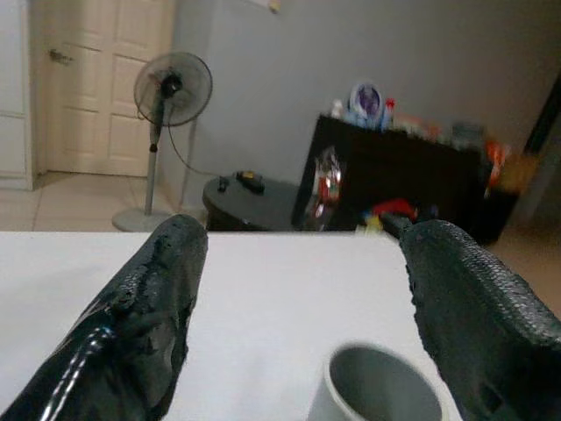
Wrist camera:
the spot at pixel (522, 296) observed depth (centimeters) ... 6.1
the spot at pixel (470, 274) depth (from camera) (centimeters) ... 6.9
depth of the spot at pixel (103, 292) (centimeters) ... 6.3
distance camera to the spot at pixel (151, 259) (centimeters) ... 7.0
